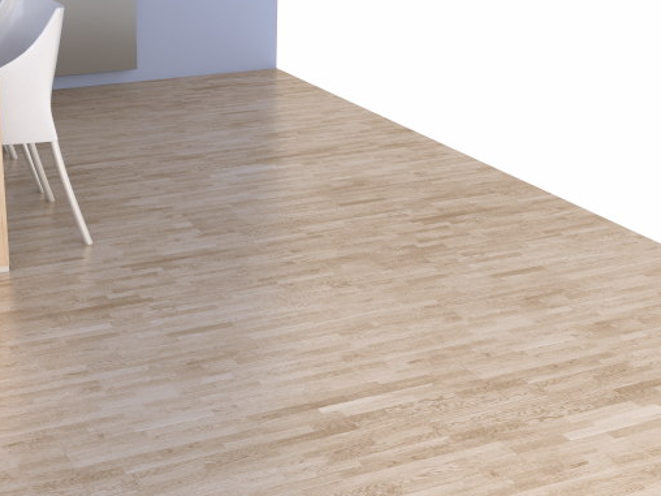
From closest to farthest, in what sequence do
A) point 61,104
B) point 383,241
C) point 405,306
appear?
point 405,306 → point 383,241 → point 61,104

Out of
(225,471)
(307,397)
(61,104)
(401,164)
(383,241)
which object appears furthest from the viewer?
(61,104)

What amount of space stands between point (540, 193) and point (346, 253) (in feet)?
3.30

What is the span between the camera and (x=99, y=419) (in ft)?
9.01

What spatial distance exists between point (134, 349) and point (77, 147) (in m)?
1.97

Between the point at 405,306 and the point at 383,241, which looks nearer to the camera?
the point at 405,306

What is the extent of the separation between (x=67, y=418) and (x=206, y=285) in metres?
0.87

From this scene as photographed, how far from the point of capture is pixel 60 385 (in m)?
2.89

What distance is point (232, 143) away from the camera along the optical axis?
4.97 metres

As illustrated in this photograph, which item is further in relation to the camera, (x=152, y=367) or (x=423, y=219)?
(x=423, y=219)

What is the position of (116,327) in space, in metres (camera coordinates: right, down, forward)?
(-0.60, 0.22, 3.22)

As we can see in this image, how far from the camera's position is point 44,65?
3.57 meters

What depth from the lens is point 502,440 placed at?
275cm

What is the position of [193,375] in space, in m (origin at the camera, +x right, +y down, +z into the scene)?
(-0.35, 0.33, 2.98)

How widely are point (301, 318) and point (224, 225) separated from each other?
0.79 metres

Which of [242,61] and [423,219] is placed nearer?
[423,219]

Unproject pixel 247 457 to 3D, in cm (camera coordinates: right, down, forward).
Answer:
(-19, 47, 262)

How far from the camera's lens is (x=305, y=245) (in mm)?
3870

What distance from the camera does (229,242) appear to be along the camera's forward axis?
3.87 meters

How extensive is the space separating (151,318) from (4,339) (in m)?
0.42

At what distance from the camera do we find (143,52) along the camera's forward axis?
600 centimetres

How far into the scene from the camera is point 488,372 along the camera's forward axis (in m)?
3.06

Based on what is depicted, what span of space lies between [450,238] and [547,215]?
0.45m
